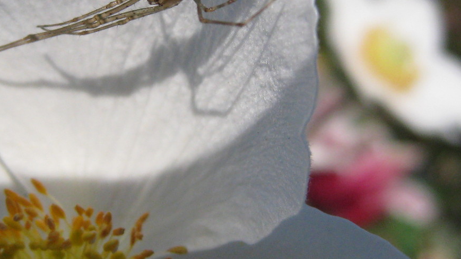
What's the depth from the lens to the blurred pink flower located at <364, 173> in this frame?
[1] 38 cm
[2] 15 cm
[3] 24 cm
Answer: 3
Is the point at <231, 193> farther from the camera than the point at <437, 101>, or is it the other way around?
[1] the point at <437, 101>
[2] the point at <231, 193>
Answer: 1
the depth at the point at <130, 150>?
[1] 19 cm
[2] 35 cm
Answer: 1
